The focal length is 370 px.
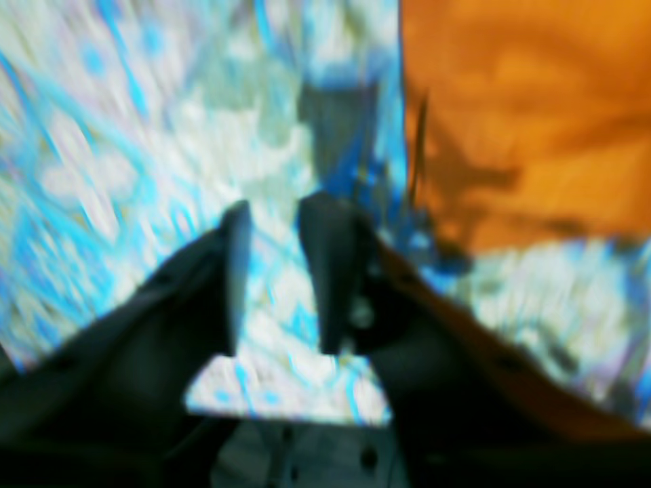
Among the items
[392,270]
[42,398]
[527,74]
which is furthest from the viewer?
[527,74]

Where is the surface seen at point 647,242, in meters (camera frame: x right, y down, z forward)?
(0.147, 0.000, 0.179)

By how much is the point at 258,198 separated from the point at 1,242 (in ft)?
0.760

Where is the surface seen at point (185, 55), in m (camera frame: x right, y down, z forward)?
(-0.073, -0.098, 0.185)

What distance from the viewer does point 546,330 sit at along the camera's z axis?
0.210m

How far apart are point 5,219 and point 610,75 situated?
378 mm

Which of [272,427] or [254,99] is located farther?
[272,427]

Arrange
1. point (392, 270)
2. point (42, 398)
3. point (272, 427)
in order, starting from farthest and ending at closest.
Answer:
point (272, 427) > point (392, 270) > point (42, 398)

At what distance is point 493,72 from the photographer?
163mm

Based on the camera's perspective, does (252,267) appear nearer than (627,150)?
No

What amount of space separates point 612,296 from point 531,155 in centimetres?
8.5

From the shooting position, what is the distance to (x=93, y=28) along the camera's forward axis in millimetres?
189

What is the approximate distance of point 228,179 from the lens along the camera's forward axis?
0.211 metres

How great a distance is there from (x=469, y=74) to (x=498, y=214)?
6.7 centimetres

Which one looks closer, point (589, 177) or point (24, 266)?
point (589, 177)

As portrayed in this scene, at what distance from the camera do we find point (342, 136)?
0.616 ft

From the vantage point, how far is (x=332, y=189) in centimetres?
20.1

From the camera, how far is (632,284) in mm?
189

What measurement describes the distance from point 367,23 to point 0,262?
13.16 inches

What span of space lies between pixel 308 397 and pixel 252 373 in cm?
4.6

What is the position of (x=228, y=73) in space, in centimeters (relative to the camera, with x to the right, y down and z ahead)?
(-5.0, -8.7, 18.5)

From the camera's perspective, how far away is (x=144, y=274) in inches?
10.09

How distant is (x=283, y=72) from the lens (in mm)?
180
